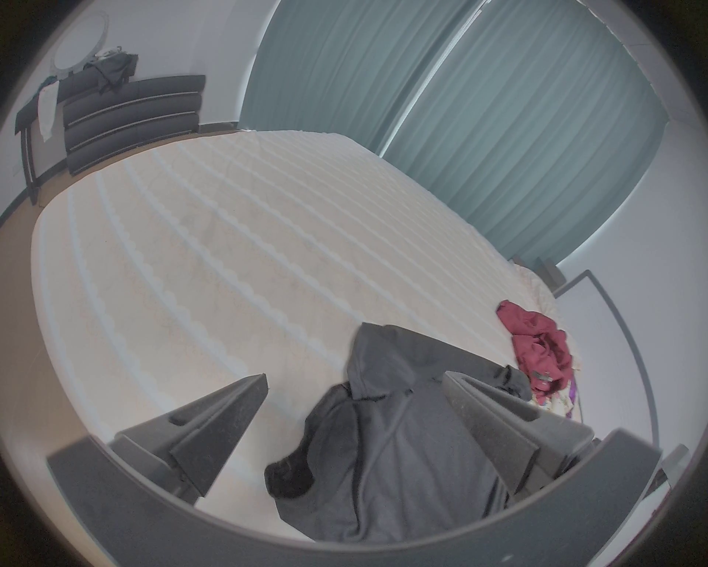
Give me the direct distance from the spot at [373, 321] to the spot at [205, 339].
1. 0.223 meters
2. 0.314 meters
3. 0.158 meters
1. 0.223 meters
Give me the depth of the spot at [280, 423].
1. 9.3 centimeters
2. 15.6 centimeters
2. 15.6 centimeters
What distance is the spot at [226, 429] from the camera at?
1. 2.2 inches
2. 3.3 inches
1. 2.2 inches
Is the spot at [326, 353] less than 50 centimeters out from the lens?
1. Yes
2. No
1. Yes
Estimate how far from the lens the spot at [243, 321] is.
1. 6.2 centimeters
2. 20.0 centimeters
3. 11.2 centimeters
2. 20.0 centimeters
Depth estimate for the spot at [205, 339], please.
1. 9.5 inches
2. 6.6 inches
2. 6.6 inches
